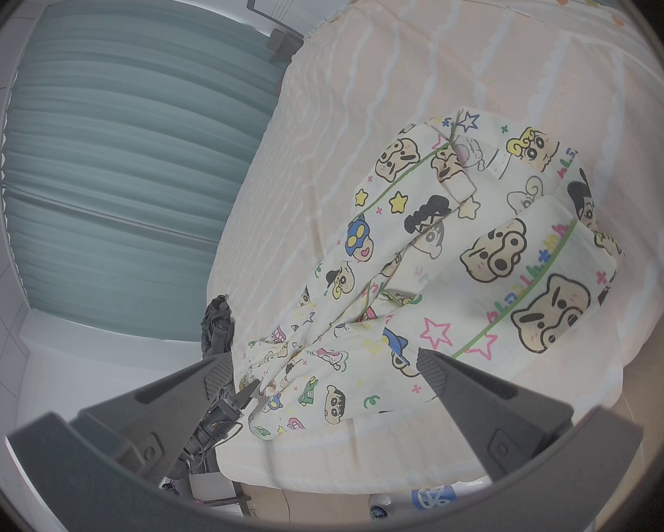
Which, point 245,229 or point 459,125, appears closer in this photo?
point 459,125

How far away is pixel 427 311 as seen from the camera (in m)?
0.148

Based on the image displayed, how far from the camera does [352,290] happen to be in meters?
0.226

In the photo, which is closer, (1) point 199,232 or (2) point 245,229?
(2) point 245,229

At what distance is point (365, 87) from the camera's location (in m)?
0.241

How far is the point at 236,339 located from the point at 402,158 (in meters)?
0.687

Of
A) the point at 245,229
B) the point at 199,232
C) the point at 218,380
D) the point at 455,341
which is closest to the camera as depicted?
the point at 218,380

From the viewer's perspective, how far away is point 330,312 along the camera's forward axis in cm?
24.5

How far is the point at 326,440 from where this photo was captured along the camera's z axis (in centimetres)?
23.0

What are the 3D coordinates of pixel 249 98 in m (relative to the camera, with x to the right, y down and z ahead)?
(-0.577, -1.198, 1.065)

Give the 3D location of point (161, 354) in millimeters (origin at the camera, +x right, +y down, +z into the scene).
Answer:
(-2098, 1136, 1835)

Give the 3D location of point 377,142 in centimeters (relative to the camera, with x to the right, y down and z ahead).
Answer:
(6.6, -17.0, 24.3)

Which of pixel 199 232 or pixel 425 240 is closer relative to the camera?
pixel 425 240

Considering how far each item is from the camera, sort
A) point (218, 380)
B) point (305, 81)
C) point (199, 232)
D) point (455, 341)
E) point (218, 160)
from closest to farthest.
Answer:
point (218, 380) → point (455, 341) → point (305, 81) → point (218, 160) → point (199, 232)

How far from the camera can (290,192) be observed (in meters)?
0.465

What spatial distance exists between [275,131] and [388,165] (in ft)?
2.639

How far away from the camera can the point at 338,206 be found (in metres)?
0.304

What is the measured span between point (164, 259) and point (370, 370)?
202.1 cm

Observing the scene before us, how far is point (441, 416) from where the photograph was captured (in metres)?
0.139

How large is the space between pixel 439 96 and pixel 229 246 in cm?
108.8

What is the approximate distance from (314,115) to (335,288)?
0.423 m

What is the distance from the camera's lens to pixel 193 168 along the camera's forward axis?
1179mm
